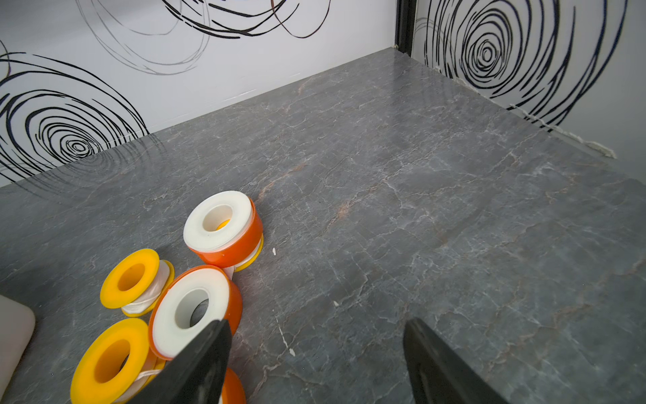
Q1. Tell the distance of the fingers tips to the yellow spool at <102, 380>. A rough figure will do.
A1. 20 cm

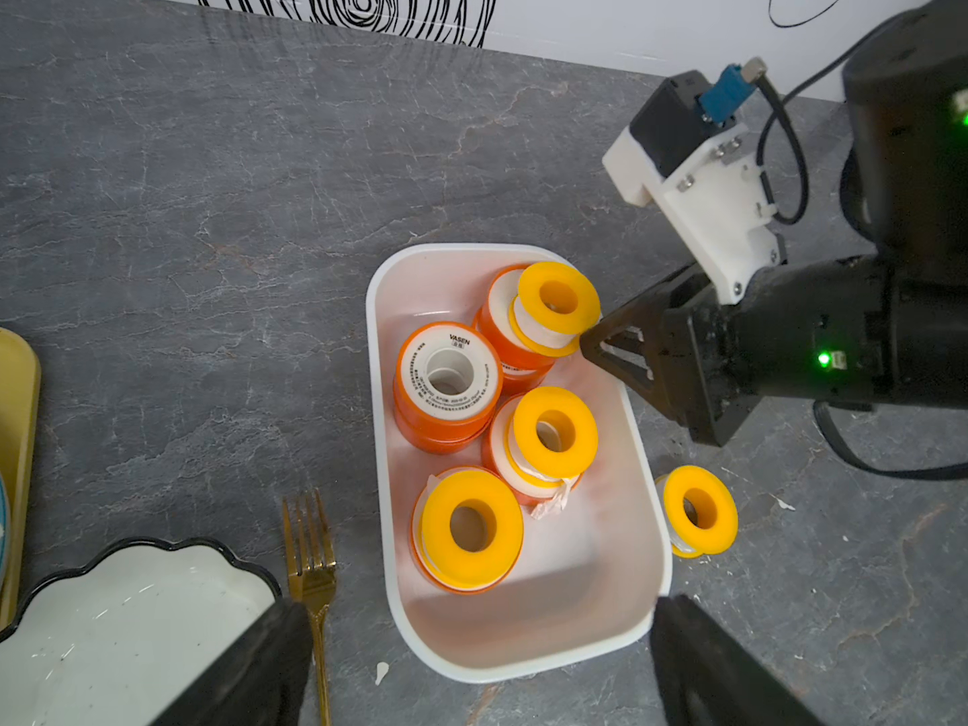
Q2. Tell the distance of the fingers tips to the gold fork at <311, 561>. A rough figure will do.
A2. 21 cm

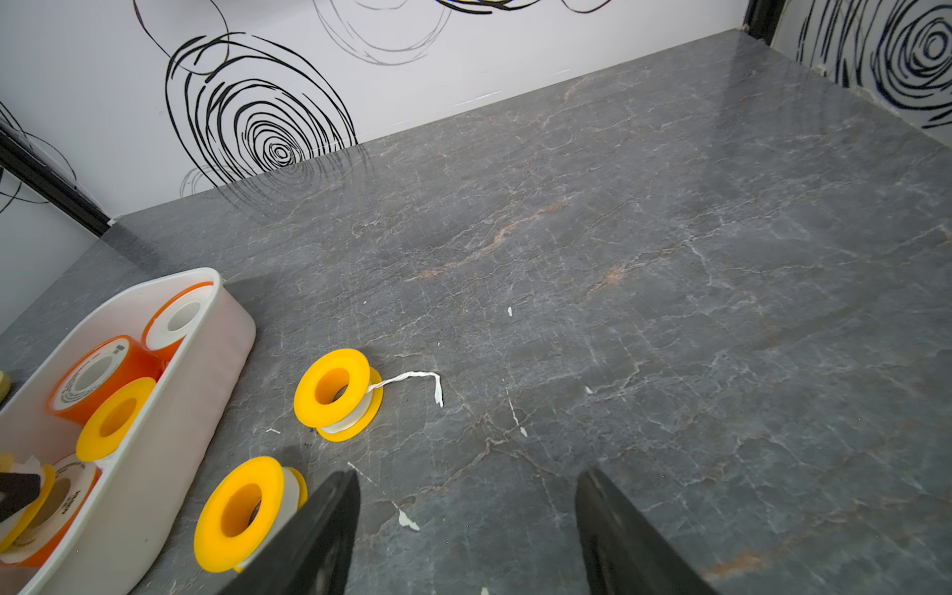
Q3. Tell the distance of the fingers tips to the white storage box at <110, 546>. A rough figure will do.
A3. 24 cm

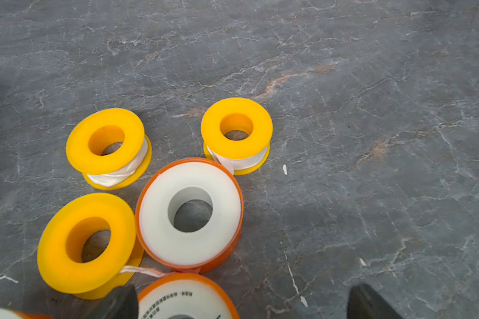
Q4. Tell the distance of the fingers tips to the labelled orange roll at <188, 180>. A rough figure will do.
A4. 11 cm

